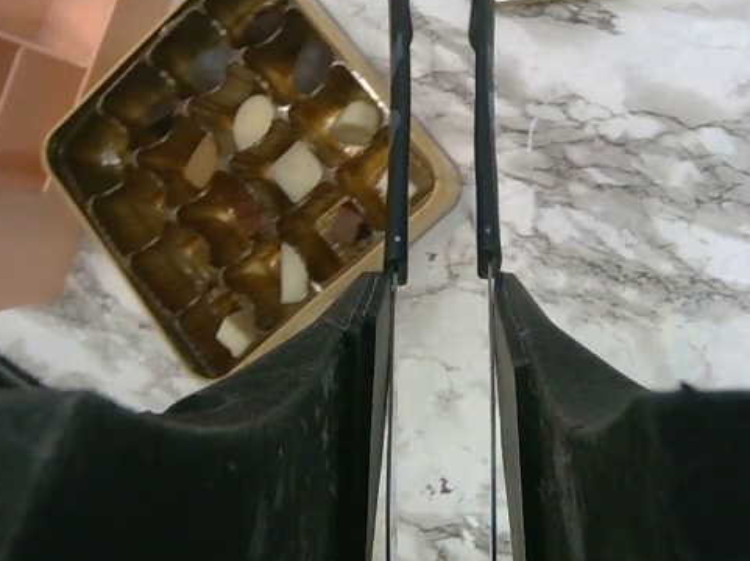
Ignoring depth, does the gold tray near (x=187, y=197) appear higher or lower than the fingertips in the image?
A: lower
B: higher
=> B
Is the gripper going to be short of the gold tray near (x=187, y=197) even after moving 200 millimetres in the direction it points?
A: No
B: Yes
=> A
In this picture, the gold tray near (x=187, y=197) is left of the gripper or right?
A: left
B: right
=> A
